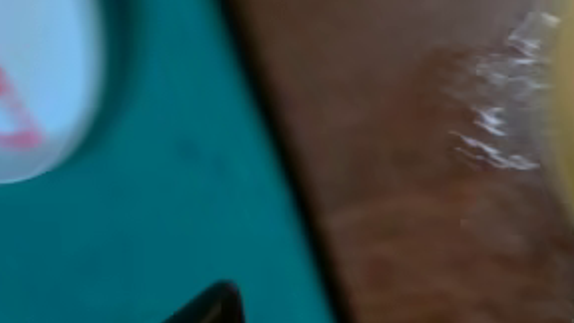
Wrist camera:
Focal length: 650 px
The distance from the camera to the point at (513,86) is 219mm.
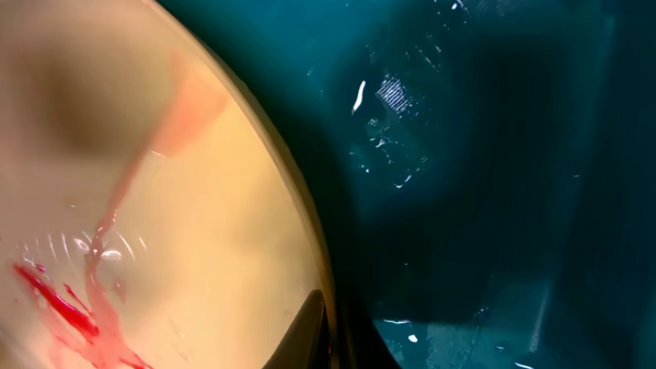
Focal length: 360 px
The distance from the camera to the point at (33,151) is 121mm.
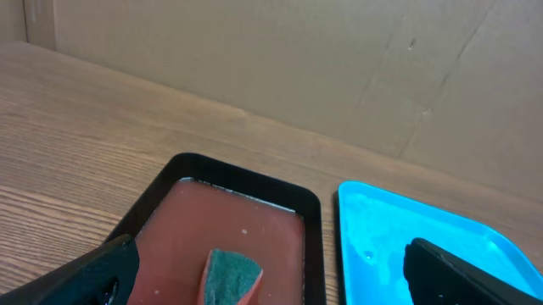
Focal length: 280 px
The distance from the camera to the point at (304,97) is 597mm.
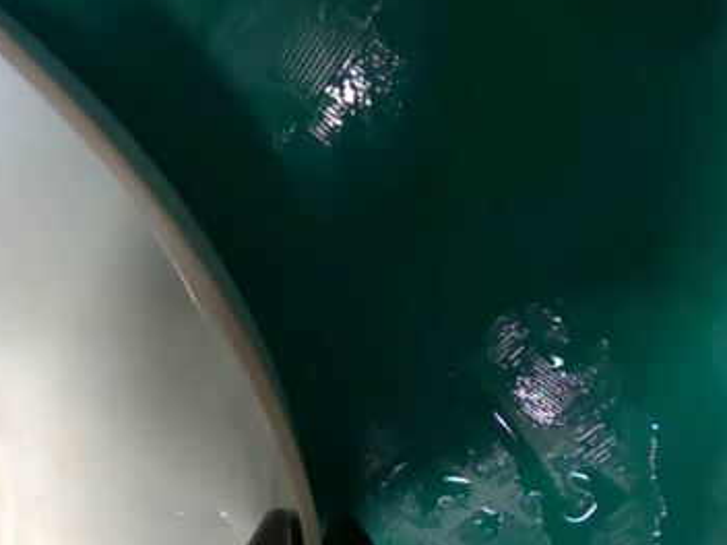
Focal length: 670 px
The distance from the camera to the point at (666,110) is 73mm.
